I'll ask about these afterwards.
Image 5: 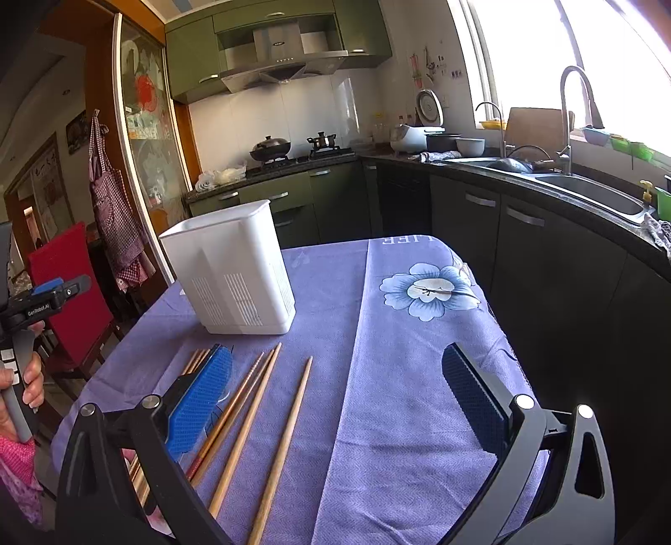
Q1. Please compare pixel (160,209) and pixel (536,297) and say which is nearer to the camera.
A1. pixel (536,297)

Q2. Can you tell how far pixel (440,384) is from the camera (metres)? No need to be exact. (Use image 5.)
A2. around 0.21 m

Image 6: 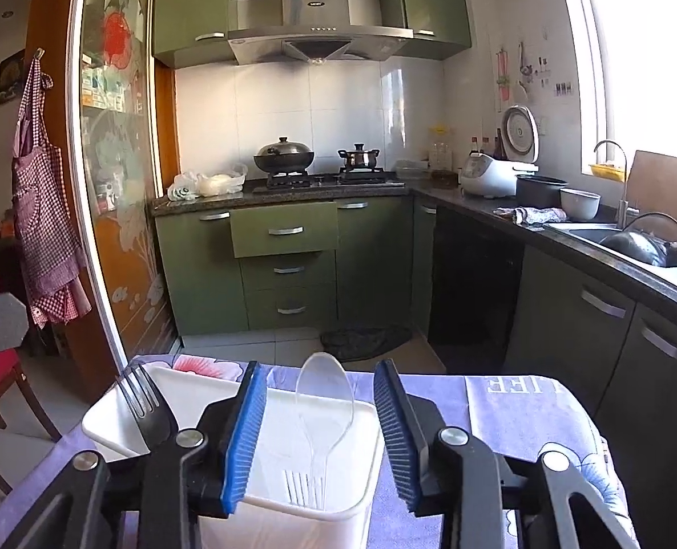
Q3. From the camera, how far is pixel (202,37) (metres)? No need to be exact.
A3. around 1.38 m

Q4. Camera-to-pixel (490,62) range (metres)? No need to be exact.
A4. around 1.54 m

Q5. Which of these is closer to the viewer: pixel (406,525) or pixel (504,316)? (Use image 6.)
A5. pixel (406,525)

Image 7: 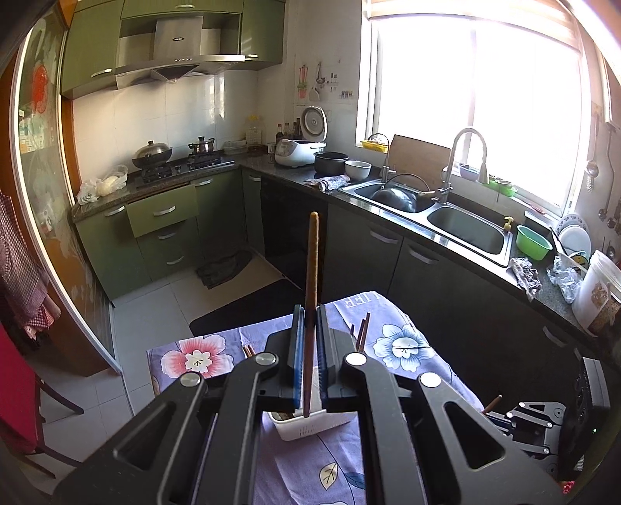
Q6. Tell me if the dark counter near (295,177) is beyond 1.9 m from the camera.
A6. no

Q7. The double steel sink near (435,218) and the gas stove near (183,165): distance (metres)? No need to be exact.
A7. around 1.73 m

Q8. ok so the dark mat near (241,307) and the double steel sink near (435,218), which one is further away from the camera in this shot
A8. the dark mat

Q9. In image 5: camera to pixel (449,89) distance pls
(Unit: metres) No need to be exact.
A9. around 1.20 m

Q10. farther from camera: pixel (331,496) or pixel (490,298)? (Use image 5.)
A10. pixel (490,298)

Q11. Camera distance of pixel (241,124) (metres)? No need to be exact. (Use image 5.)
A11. around 1.86 m

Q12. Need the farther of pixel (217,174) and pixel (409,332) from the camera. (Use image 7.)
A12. pixel (217,174)

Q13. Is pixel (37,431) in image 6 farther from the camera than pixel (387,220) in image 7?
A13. yes

